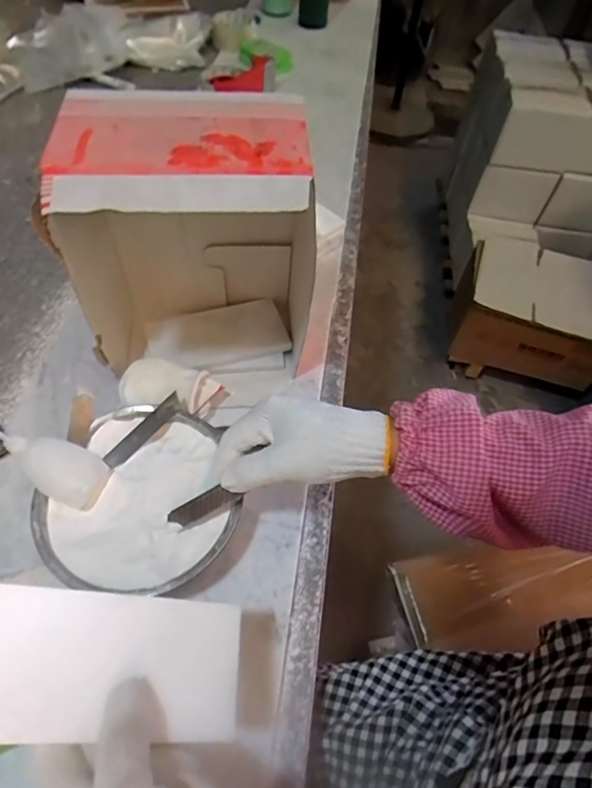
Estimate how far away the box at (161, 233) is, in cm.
44.8
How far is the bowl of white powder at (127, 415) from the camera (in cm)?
41.7
